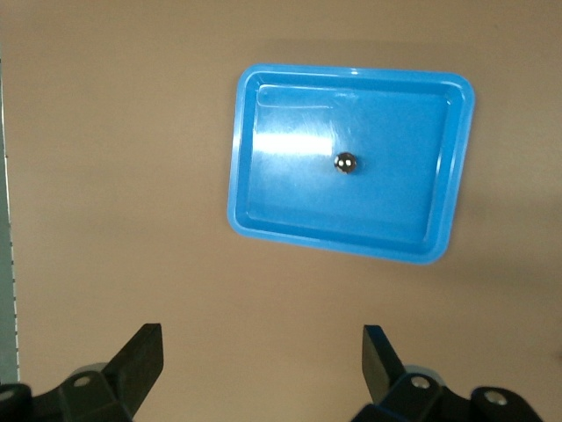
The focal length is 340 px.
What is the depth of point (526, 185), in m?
0.474
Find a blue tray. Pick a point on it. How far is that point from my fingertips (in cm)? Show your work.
Where the fingertips would meet: at (262, 343), depth ~ 16.4 cm
Blue tray: at (263, 220), depth ~ 56.6 cm
Forward = object depth - fingertip depth = 56.6 - 16.4 = 40.2 cm
Right of the fingertips ~ -2.3 cm
Down from the fingertips ~ -5.3 cm
Distance = sqrt(forward**2 + right**2 + down**2) = sqrt(40.2**2 + (-2.3)**2 + (-5.3)**2) = 40.6 cm
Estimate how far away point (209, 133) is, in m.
0.566
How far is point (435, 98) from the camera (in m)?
0.481
